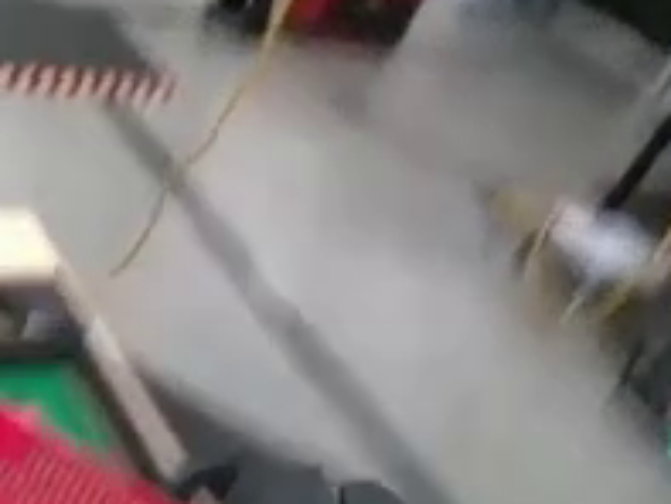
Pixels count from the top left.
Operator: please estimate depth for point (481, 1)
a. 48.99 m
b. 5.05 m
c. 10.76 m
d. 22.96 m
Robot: b
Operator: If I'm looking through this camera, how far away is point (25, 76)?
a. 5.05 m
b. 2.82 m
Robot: b
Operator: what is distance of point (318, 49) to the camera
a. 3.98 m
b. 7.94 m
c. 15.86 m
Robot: a
